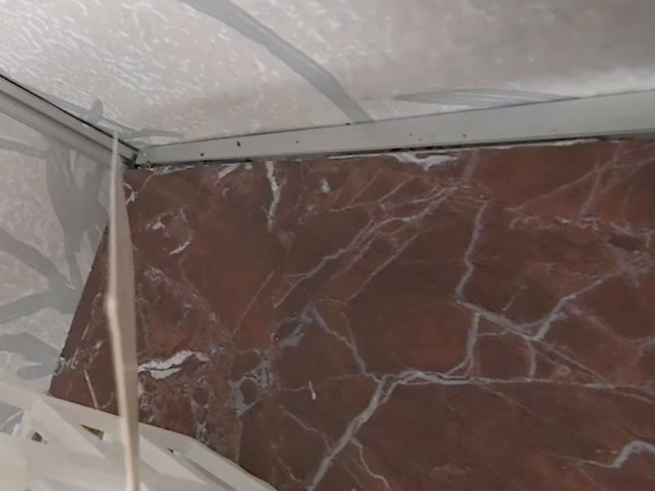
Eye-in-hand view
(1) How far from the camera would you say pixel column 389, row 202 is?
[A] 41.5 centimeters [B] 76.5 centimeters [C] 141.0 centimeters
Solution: A
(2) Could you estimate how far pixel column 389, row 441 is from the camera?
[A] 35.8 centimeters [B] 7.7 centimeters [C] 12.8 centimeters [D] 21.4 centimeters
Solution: A
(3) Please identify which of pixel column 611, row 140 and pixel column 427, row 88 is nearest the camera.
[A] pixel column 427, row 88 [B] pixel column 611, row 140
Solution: B
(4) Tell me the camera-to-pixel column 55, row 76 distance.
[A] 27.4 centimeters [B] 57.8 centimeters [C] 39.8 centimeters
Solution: B
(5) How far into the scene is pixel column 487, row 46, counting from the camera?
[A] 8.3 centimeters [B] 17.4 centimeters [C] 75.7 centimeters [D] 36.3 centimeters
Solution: D
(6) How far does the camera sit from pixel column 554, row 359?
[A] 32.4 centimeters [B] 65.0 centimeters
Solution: A
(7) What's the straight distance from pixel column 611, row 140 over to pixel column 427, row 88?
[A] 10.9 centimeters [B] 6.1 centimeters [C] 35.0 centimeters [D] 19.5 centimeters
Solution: A
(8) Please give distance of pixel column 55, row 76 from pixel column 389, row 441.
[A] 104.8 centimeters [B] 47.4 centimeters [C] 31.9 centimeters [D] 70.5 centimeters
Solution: B
